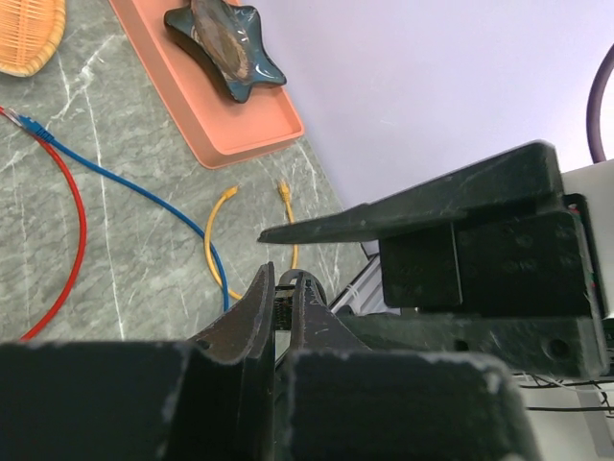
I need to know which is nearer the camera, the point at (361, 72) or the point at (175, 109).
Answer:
the point at (175, 109)
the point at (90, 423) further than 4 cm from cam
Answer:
no
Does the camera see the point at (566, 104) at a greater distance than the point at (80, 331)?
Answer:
yes
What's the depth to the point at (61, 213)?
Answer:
37.5 cm
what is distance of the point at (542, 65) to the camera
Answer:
55.0 cm
